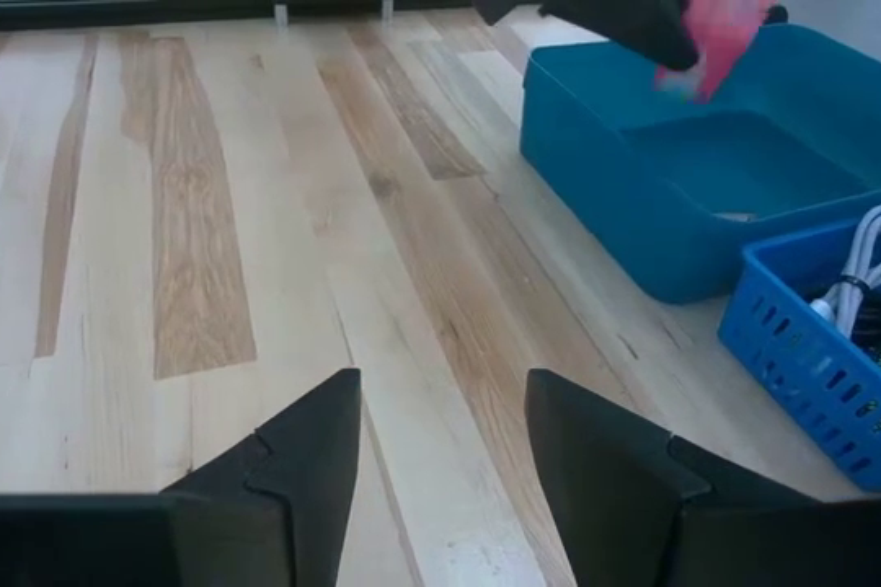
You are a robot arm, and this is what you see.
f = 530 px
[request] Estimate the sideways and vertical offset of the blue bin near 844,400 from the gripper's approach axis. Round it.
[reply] Go 17 centimeters to the right and 6 centimeters down.
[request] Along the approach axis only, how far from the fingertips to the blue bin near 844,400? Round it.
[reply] Approx. 9 centimeters.
